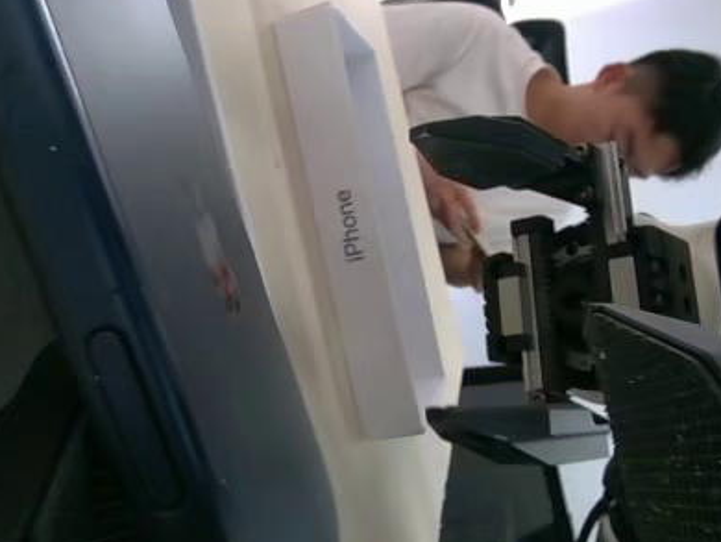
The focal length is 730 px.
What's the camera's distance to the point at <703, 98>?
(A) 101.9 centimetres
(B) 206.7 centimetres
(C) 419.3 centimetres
A
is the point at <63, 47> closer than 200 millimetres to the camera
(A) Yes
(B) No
A
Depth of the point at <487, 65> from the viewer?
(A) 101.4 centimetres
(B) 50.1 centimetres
A
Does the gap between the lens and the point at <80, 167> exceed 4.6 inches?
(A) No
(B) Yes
A
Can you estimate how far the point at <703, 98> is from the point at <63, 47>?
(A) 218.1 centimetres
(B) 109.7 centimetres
B
